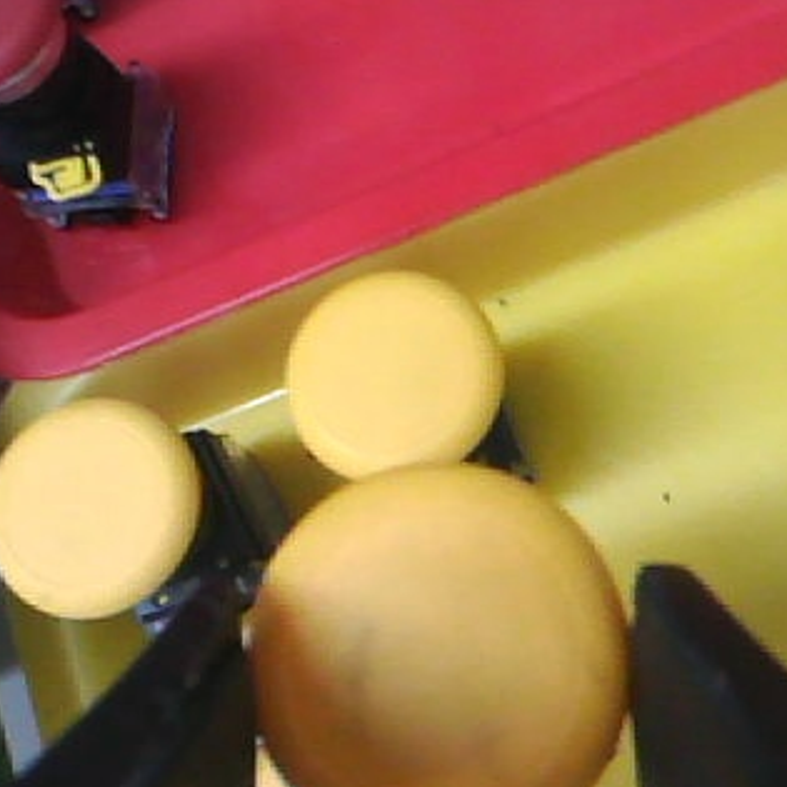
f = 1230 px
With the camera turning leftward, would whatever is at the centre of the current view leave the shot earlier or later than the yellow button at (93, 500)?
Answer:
Earlier.
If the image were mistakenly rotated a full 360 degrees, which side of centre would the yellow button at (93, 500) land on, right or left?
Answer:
Left.
